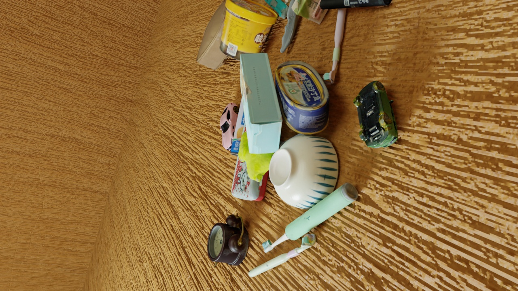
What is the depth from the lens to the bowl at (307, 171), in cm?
56.7
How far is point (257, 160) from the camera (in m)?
0.63
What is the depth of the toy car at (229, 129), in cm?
89.5
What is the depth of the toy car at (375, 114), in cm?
47.2
